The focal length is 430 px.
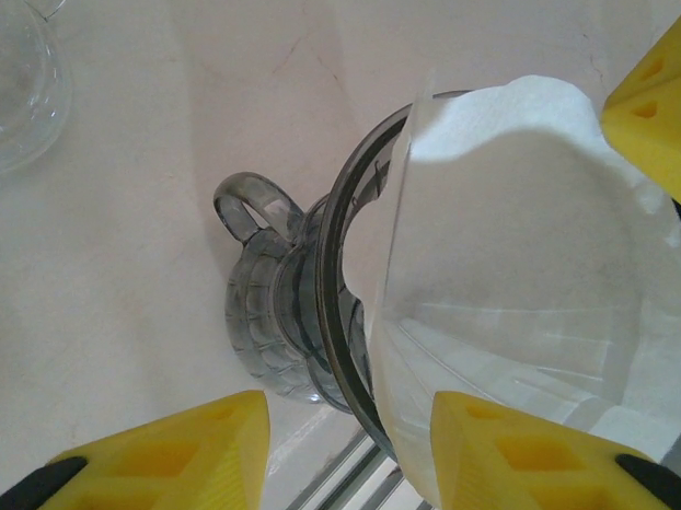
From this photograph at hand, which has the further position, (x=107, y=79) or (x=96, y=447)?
(x=107, y=79)

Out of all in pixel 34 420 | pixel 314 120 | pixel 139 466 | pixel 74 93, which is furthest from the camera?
pixel 314 120

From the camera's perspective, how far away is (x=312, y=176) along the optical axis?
283mm

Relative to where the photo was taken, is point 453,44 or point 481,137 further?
point 453,44

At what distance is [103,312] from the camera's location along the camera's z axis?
228 mm

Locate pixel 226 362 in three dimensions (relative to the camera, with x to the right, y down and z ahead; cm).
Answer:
(-6.5, 6.2, 24.6)

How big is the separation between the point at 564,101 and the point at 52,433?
0.259 m

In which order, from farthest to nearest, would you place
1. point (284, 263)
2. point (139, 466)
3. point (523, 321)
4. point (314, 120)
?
point (314, 120)
point (284, 263)
point (523, 321)
point (139, 466)

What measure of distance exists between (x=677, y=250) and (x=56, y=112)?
285 millimetres

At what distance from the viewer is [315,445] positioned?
257mm

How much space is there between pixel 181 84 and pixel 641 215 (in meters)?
0.249

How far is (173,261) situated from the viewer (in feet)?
0.802

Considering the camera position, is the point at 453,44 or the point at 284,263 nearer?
the point at 284,263

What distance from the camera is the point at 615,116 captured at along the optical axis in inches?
4.21

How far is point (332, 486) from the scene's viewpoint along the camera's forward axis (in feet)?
0.842

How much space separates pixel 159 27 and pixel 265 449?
0.873 ft

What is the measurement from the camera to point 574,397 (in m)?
0.126

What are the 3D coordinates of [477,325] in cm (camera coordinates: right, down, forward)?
(4.9, 2.5, 15.2)

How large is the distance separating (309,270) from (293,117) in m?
0.155

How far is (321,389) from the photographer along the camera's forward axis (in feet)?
0.563

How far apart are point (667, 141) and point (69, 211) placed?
25.6cm

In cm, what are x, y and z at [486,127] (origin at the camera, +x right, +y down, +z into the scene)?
(3.8, -3.3, 11.1)

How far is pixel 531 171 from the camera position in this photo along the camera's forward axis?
0.128 meters
